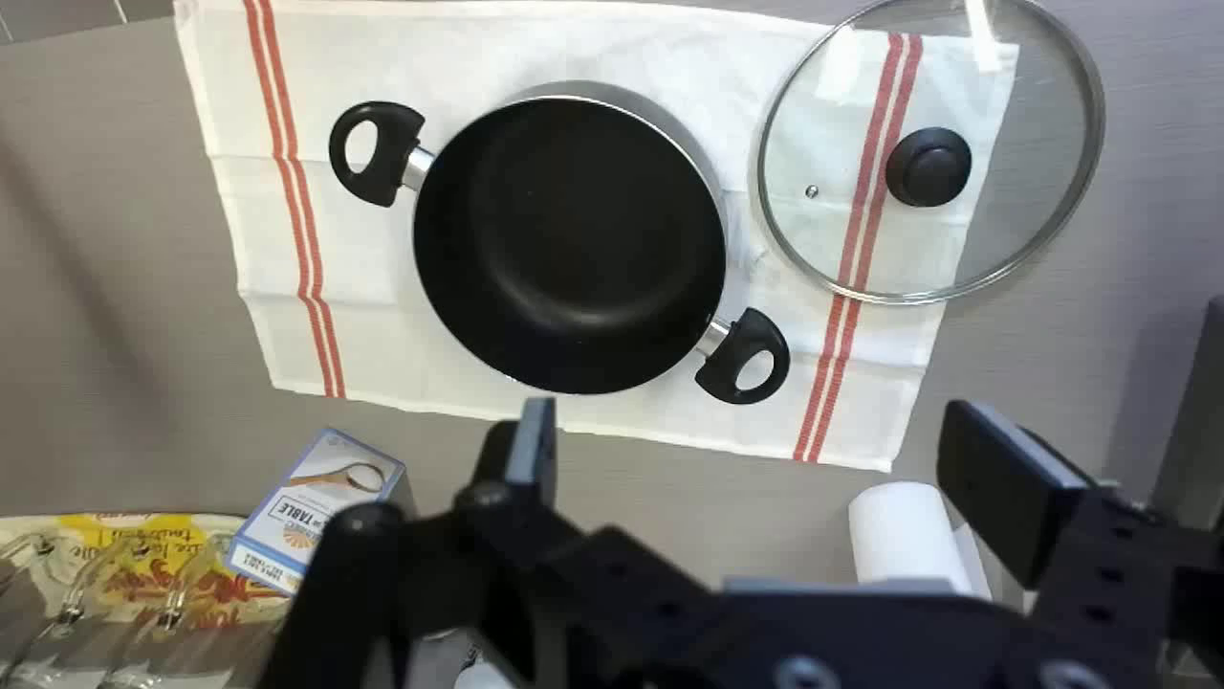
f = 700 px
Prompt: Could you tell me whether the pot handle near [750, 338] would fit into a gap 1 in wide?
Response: no

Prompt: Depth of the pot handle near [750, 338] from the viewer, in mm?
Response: 550 mm

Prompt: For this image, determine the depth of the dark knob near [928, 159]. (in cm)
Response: 50 cm

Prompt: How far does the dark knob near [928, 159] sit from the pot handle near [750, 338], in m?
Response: 0.18 m

